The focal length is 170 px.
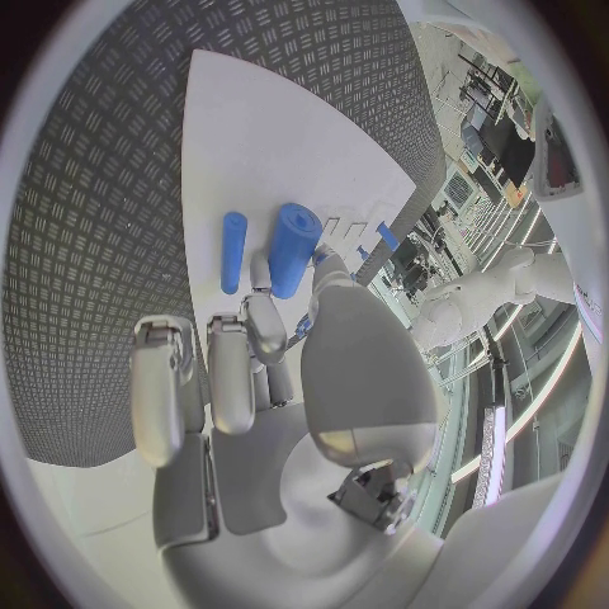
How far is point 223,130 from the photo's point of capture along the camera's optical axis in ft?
0.193

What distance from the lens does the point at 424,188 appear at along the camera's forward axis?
32.4 centimetres

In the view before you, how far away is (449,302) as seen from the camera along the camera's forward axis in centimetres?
28.4

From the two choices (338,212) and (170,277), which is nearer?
(170,277)

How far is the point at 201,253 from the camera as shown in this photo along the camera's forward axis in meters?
0.099

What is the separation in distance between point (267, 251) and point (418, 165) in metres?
0.290

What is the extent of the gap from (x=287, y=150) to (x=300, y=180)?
0.024 metres

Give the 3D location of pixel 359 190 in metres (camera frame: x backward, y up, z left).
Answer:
(-0.163, 0.098, -0.066)

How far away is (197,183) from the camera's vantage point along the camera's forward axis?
6.8 centimetres

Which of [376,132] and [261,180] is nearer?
[261,180]

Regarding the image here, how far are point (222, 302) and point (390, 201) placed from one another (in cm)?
27.0

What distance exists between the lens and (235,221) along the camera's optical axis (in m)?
0.089

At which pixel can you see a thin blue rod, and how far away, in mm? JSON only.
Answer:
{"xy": [234, 249], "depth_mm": 96}

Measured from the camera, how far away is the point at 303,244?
4.52 inches

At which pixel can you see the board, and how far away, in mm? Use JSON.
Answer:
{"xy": [279, 141], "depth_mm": 80}

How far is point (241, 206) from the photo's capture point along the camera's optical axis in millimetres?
96

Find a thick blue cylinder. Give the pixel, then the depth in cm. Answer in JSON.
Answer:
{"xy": [293, 248], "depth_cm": 11.7}

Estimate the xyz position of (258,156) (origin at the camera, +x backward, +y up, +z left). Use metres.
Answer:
(-0.080, 0.065, 0.023)

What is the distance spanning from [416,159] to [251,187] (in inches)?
10.73

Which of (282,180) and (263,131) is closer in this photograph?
(263,131)
